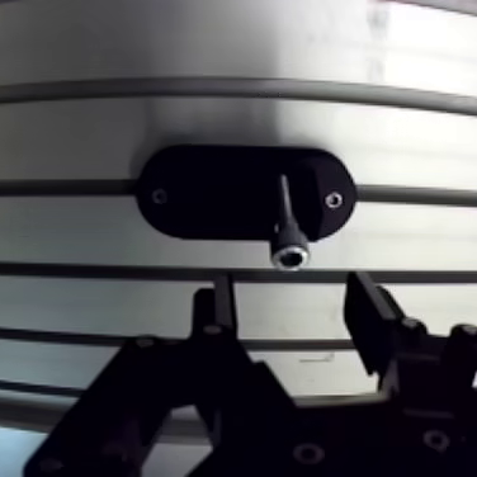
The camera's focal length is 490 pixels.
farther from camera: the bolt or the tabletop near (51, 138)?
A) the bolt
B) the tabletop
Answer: B
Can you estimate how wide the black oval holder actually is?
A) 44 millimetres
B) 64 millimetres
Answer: A
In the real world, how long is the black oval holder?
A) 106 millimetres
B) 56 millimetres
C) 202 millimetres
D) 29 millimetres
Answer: A
